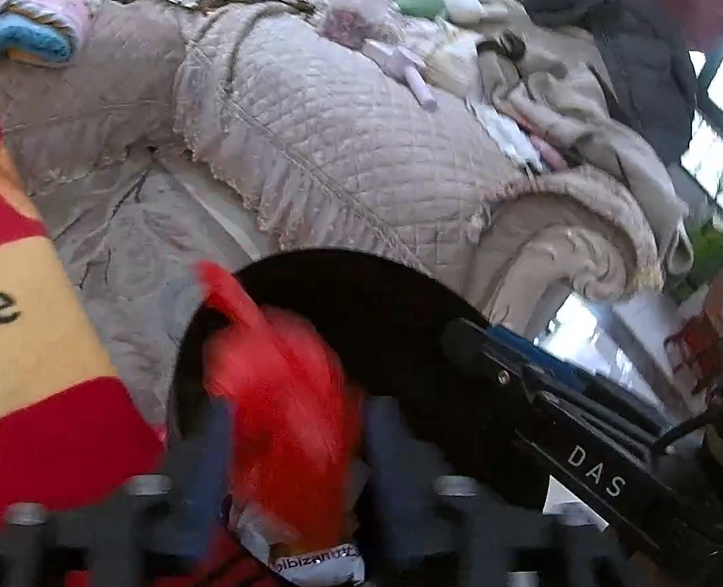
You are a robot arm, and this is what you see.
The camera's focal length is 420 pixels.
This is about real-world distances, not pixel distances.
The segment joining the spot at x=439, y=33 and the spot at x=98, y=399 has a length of 114.8 cm.
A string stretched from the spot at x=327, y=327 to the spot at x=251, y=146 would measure 70.2 cm.
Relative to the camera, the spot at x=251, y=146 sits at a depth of 85.2 cm.
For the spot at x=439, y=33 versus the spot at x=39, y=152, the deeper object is the spot at x=439, y=33.
